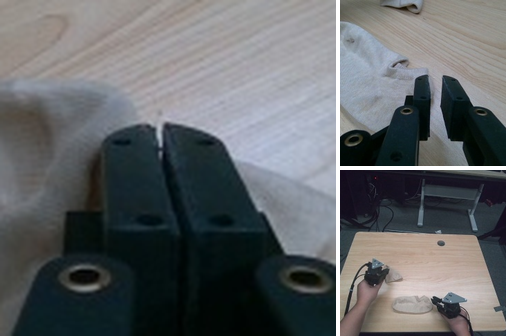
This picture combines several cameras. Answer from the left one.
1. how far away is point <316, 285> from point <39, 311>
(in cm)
They're about 3.2 cm apart.
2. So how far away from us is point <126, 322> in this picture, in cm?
6.6 cm, roughly.
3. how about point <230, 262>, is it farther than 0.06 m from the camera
Yes.
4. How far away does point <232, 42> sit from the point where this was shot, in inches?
Looks like 8.9 in.
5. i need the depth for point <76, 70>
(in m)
Looks like 0.213 m.
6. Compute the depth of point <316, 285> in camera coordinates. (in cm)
Looks like 7.5 cm.
